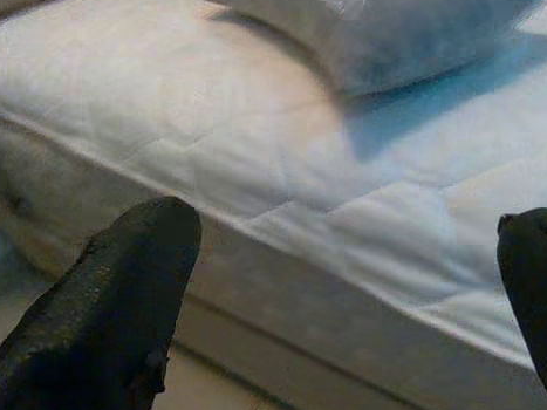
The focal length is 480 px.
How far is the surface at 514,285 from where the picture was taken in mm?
91
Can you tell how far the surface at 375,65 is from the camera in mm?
383
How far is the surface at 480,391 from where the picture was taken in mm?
452
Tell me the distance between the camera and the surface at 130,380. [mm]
71
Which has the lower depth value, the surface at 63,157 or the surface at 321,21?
surface at 321,21
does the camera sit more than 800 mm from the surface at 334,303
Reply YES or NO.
NO.
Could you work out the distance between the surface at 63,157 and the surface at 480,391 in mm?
604
